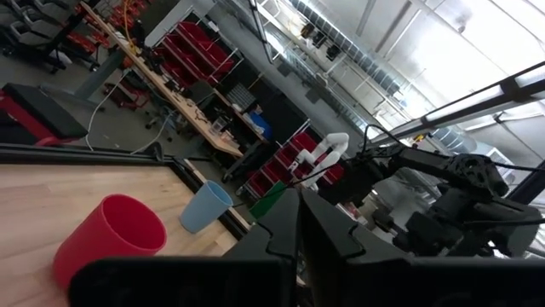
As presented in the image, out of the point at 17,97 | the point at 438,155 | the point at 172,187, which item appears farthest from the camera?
the point at 17,97

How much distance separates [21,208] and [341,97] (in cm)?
469.0

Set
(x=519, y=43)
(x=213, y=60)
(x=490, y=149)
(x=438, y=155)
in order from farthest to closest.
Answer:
(x=213, y=60) > (x=490, y=149) > (x=519, y=43) > (x=438, y=155)

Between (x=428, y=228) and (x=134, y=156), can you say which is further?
(x=134, y=156)

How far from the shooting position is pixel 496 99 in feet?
5.823

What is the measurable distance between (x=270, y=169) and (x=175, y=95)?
7.858 ft

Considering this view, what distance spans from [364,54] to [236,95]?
2.217 m

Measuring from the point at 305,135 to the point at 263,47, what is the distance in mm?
1751

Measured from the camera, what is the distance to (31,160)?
0.392 metres

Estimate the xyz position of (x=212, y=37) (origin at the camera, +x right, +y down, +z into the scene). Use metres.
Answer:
(-1.070, -2.055, 4.743)

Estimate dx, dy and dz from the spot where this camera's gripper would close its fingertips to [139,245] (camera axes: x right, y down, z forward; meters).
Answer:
(-0.182, 0.094, 0.239)

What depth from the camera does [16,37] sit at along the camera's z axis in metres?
2.268

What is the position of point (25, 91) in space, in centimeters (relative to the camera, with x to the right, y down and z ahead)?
(-138.0, -35.8, 151.6)

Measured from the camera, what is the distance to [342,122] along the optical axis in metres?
4.857

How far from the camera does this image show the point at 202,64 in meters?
4.733

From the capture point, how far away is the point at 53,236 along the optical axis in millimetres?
327

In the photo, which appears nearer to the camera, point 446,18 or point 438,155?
point 438,155

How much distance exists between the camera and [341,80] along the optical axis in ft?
14.872

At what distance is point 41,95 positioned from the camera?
5.262ft

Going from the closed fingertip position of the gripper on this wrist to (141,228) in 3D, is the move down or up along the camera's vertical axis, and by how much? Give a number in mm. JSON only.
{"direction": "down", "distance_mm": 75}

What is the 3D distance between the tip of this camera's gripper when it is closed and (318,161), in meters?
2.636

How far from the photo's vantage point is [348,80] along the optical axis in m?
4.524

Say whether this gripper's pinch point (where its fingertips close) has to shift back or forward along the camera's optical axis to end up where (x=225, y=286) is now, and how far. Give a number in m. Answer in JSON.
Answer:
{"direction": "back", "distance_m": 0.075}

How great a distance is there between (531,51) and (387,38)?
150.8 centimetres

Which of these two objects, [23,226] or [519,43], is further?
[519,43]

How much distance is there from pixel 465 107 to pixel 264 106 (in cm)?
321.8

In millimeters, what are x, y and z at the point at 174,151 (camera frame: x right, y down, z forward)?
(-1279, -63, 3544)
